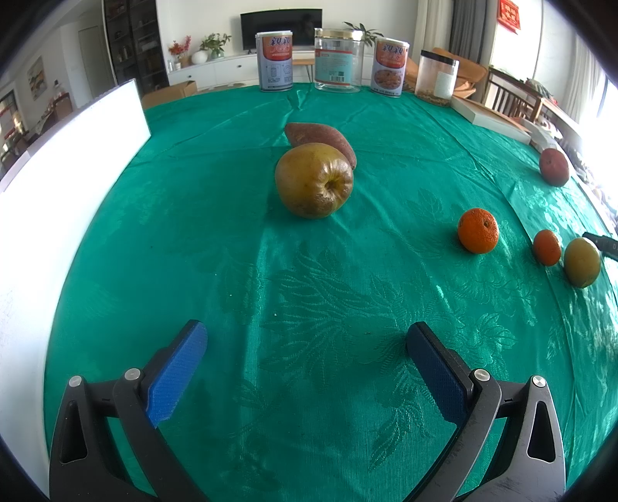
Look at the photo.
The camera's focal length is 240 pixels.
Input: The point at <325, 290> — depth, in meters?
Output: 0.12 m
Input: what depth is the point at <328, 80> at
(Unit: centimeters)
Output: 33 cm
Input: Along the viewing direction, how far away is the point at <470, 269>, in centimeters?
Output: 13 cm
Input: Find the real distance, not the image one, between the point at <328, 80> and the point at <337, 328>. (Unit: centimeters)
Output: 40 cm
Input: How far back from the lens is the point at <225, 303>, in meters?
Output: 0.12 m
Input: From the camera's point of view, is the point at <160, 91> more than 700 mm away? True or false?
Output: true
